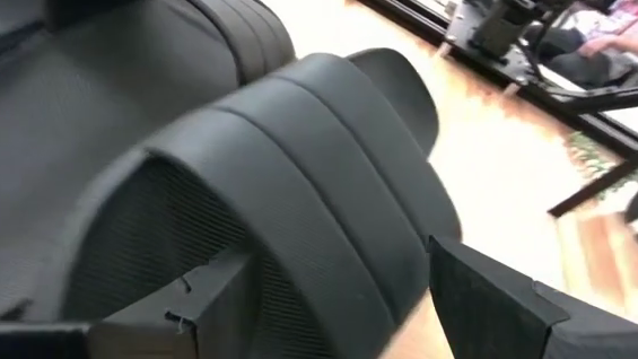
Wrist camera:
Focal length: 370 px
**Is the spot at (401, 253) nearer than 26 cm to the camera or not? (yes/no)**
yes

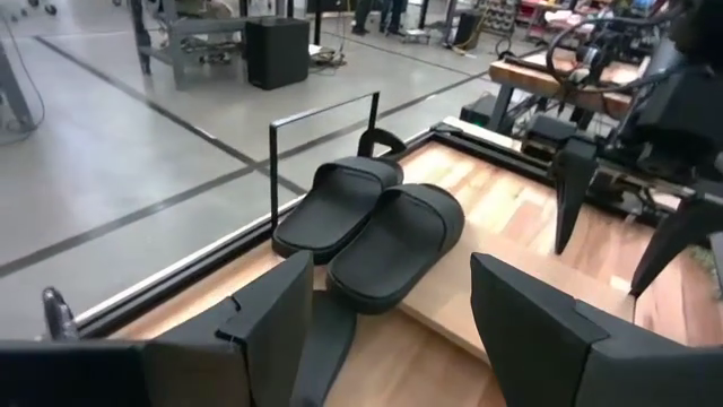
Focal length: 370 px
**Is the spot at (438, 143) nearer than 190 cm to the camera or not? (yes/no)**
yes

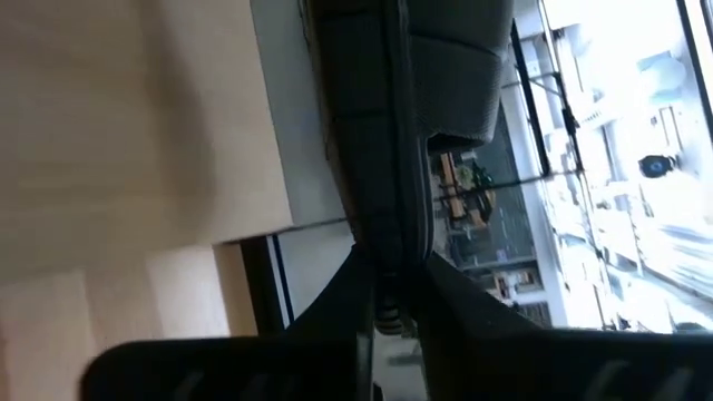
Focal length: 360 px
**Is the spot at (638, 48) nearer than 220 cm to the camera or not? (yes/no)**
no

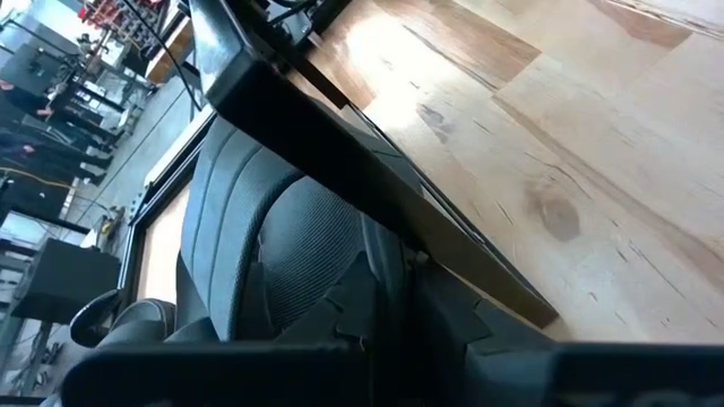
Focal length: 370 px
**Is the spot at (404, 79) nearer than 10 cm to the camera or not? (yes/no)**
no

